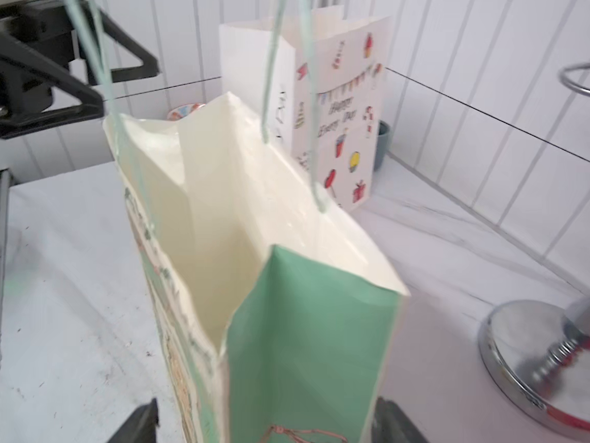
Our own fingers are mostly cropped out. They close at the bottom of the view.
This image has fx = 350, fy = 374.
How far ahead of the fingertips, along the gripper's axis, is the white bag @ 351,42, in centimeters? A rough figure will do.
Still 38 cm.

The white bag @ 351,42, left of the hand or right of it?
Right, no doubt.

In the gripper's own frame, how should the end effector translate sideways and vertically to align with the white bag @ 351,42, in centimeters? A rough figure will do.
You'd move 10 cm to the right and 9 cm up.

